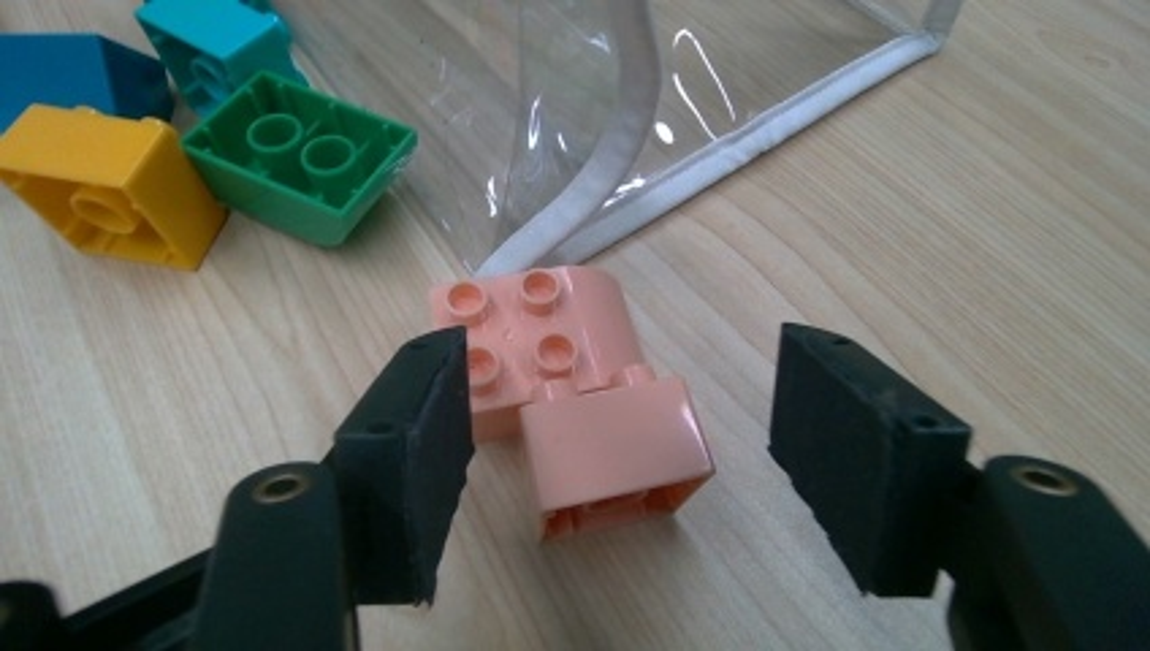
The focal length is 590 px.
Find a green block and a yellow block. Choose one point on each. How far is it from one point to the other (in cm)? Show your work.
Green block: at (305, 155), depth ≈ 14.2 cm
Yellow block: at (115, 185), depth ≈ 12.4 cm
Difference in the image plane ≈ 3.4 cm
Depth difference = 14.2 − 12.4 = 1.8 cm
Straight-line distance = √(difference in the image plane² + depth difference²) = √(3.4² + 1.8²) = 3.8 cm
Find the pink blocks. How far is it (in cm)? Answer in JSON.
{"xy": [570, 389], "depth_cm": 12.1}
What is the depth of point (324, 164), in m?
0.148
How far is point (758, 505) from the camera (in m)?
0.132
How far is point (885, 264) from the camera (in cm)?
16.8
